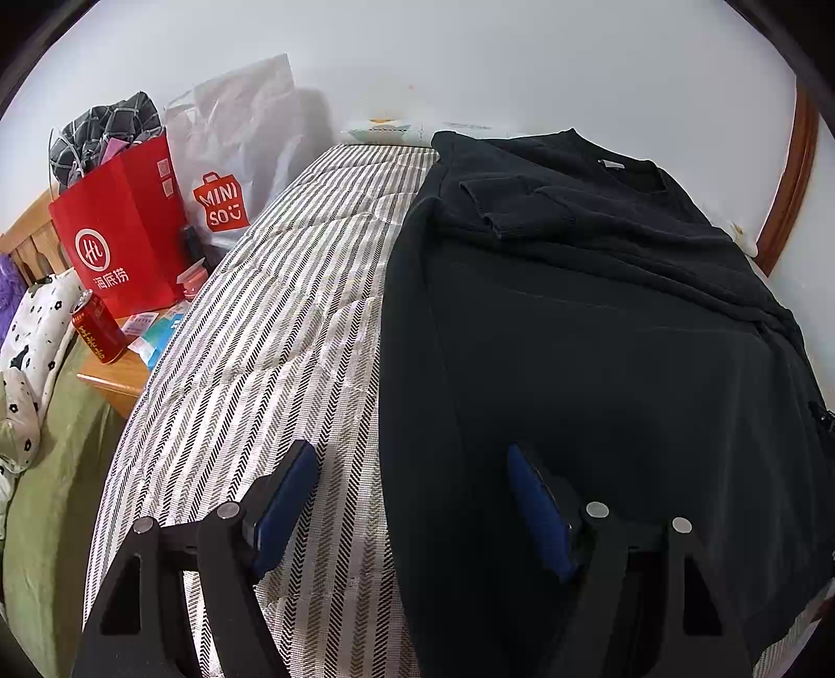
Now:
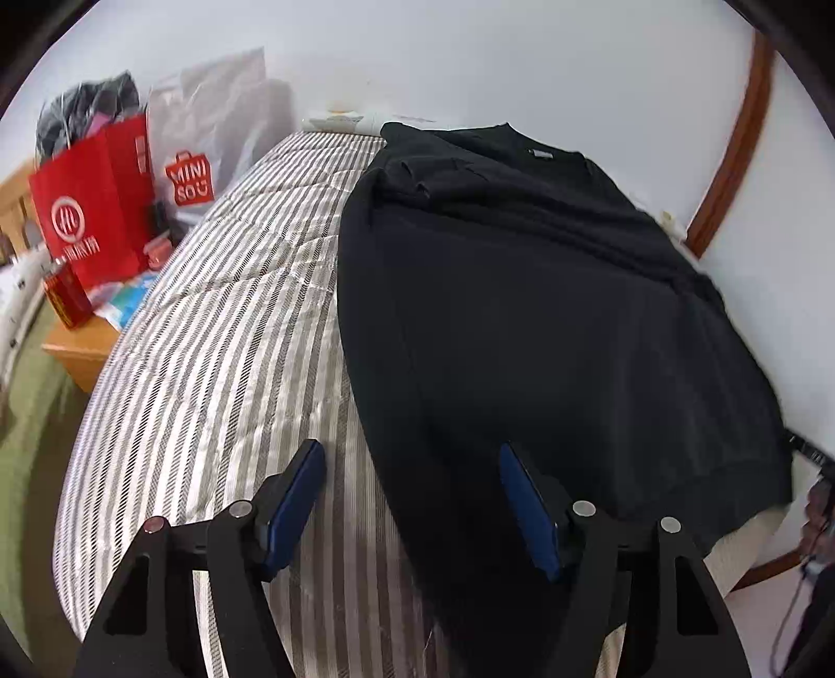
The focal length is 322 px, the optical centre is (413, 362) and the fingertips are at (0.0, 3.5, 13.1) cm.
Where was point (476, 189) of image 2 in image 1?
[557, 223]
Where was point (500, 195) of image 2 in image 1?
[584, 231]
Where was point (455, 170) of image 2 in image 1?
[527, 195]
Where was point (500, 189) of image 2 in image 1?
[585, 222]
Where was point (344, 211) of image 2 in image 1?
[391, 257]
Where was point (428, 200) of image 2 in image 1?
[499, 239]
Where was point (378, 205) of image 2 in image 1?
[434, 249]
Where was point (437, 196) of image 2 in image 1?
[509, 235]
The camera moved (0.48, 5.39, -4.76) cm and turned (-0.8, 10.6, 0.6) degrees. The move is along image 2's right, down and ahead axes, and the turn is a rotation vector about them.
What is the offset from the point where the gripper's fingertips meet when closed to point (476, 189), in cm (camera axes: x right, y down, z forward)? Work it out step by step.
Match in image 1: (557, 223)
Lens distortion: too large to triangulate
Depth ≈ 24.9 cm
Right of the camera ≈ 5.5 cm
Down from the camera ≈ -15.1 cm
From the fingertips = (right, down, depth) - fingertips = (5.5, -15.1, 24.9) - (0.0, 3.5, 13.1) = (5.5, -18.6, 11.8) cm
If I closed now, would that point be between the fingertips? no
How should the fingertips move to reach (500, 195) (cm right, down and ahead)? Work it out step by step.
Match in image 1: (584, 231)
Lens distortion: too large to triangulate
Depth ≈ 25.8 cm
Right of the camera ≈ 7.9 cm
Down from the camera ≈ -15.2 cm
From the fingertips = (right, down, depth) - fingertips = (7.9, -15.2, 25.8) - (0.0, 3.5, 13.1) = (7.9, -18.7, 12.7) cm
If I closed now, would that point be between the fingertips? no
